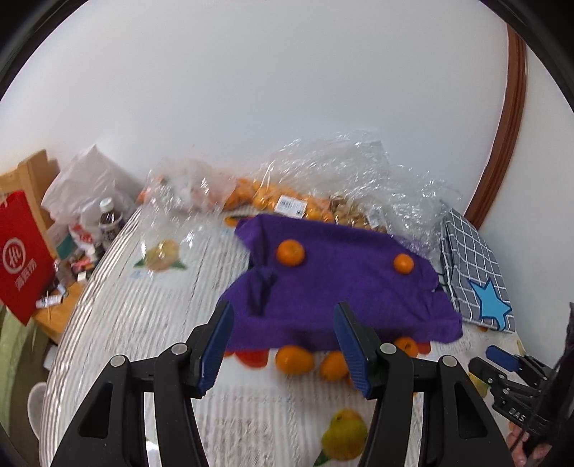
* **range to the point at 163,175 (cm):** 34
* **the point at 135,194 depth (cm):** 51
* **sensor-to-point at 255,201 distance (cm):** 44
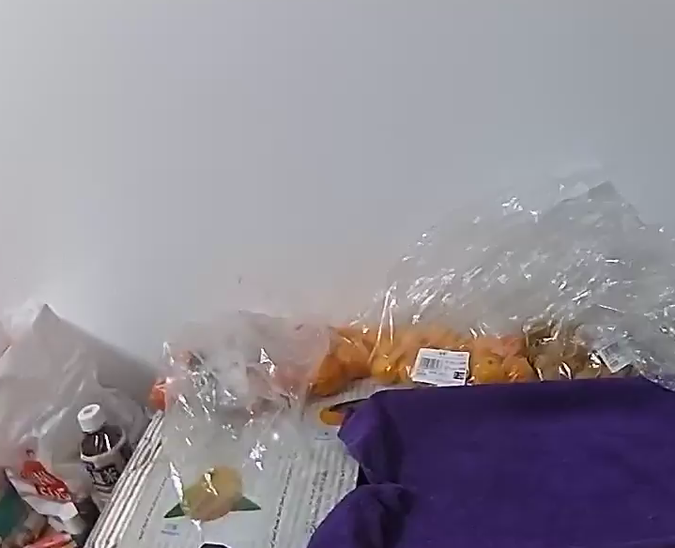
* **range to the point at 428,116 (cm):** 61
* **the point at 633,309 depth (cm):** 51
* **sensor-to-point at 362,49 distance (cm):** 59
